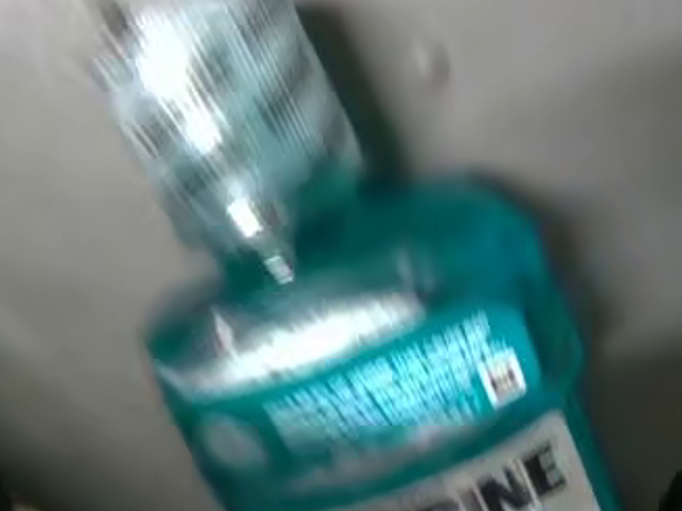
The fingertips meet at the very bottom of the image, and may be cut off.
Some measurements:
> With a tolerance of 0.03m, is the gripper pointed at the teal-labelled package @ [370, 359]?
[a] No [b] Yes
b
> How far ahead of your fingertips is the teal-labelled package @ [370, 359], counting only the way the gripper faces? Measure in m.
0.021m
